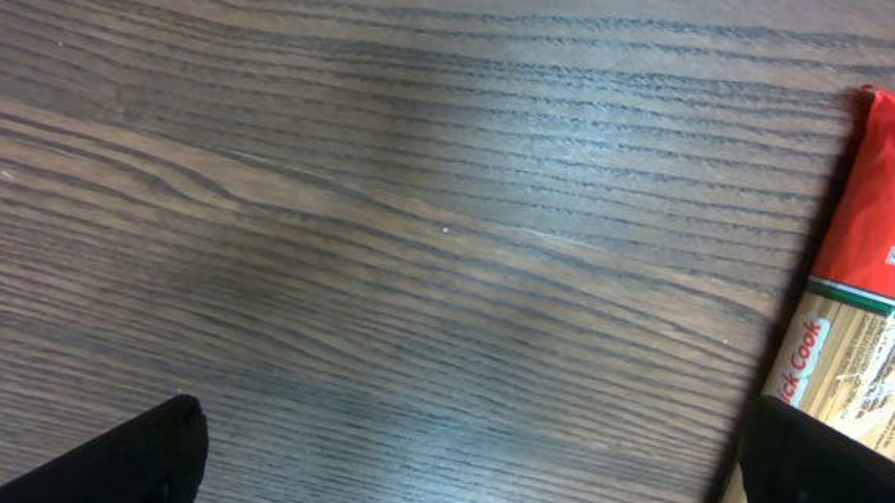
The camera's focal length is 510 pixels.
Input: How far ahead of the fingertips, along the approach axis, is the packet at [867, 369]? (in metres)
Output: 0.061 m
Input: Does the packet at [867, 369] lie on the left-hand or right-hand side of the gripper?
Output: Right
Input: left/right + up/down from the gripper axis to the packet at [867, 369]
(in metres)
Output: Right: 0.133 m, then down: 0.038 m
